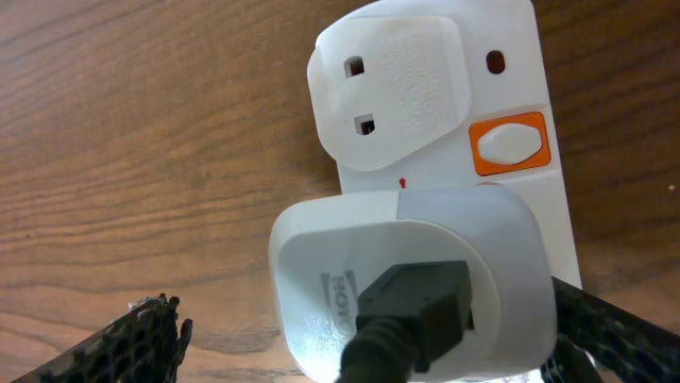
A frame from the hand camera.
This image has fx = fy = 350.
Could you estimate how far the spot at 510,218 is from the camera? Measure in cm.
7.3 centimetres.
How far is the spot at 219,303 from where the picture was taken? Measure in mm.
171 millimetres.
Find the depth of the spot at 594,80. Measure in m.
0.107 metres.
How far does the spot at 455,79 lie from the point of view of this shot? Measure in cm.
9.4 centimetres.
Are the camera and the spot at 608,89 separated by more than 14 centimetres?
No.
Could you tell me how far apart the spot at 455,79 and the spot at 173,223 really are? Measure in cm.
15.1 centimetres.
